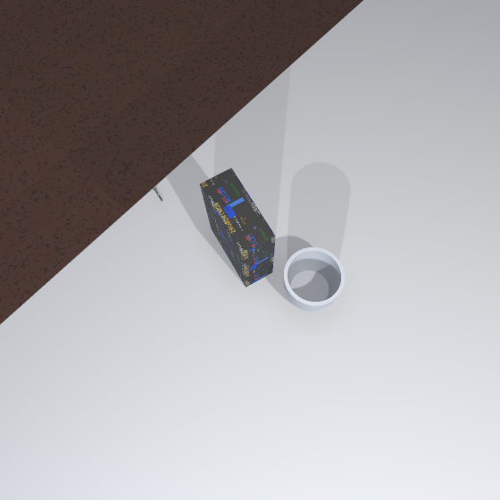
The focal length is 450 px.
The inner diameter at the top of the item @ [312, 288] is 0.064 m.
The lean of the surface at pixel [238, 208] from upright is 90°.
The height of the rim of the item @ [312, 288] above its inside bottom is 0.057 m.
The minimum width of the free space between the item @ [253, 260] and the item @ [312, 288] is 0.017 m.
